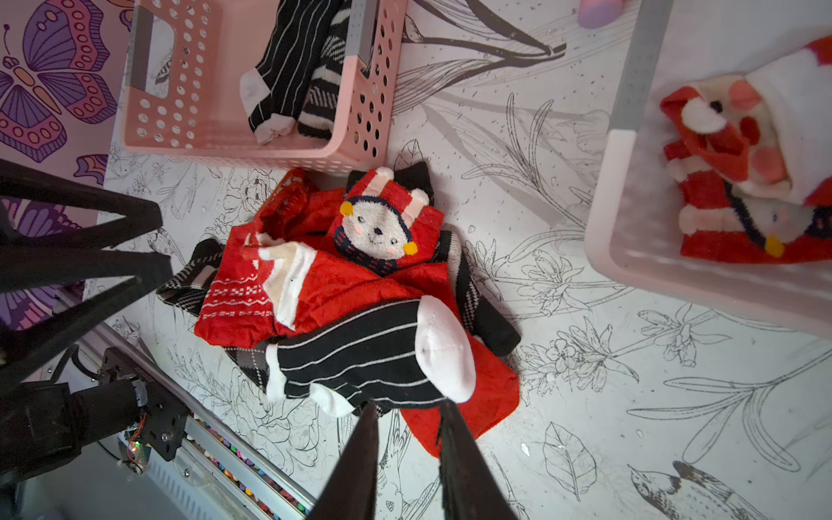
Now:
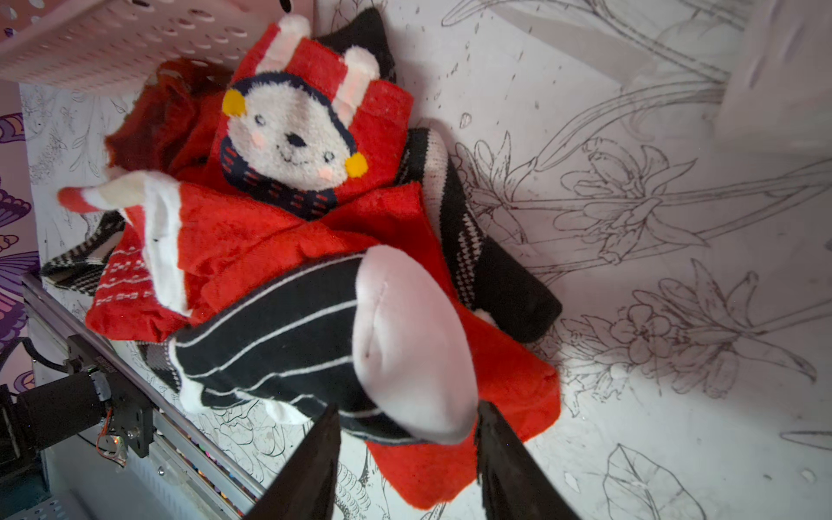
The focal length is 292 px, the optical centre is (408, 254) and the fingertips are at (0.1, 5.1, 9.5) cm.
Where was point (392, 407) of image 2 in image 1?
[435, 379]
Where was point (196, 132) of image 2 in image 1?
[312, 216]
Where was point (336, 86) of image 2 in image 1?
[405, 206]
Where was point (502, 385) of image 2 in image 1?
[486, 379]
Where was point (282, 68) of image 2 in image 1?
[377, 195]
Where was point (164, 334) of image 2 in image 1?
[255, 342]
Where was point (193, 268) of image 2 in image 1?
[308, 298]
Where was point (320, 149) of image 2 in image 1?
[389, 236]
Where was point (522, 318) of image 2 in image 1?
[499, 342]
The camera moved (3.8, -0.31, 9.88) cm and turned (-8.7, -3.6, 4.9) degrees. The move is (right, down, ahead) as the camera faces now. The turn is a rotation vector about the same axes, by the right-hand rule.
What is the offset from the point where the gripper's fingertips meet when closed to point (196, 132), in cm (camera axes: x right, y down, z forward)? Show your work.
In image 1: (312, 216)
Lens distortion: small
Without the rotation = (312, 216) rotated by (8.7, 3.6, -4.9) degrees = (325, 179)
Parallax in x = 325 - 196 = 129 px
Pixels from centre = 325 - 408 = -83 px
Depth = (focal length * move right - pixels from centre * move ahead) / parallax = (292 * 3.8 - (-83) * 9.88) / 129 = (1109.6 - (-820.04)) / 129 = 1929.64 / 129 = 15.0 cm
Right of the camera: about -10.8 cm
Down from the camera: about -5.9 cm
From the fingertips = (right, down, depth) - fingertips = (-10.8, -5.9, 15.0) - (0.1, 5.1, 9.5) = (-10.9, -11.0, 5.5) cm
Would the fingertips close on that exact spot? no
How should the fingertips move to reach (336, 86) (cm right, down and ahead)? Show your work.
In image 1: (405, 206)
Lens distortion: small
Without the rotation = (405, 206) rotated by (8.7, 3.6, -4.9) degrees = (417, 159)
Parallax in x = 417 - 336 = 81 px
Pixels from centre = 417 - 408 = 9 px
Depth = (focal length * move right - pixels from centre * move ahead) / parallax = (292 * 3.8 - 9 * 9.88) / 81 = (1109.6 - 88.92) / 81 = 1020.68 / 81 = 12.6 cm
Right of the camera: about -3.1 cm
Down from the camera: about -6.7 cm
From the fingertips = (right, down, depth) - fingertips = (-3.1, -6.7, 12.6) - (0.1, 5.1, 9.5) = (-3.2, -11.8, 3.1) cm
Would the fingertips close on that exact spot? no
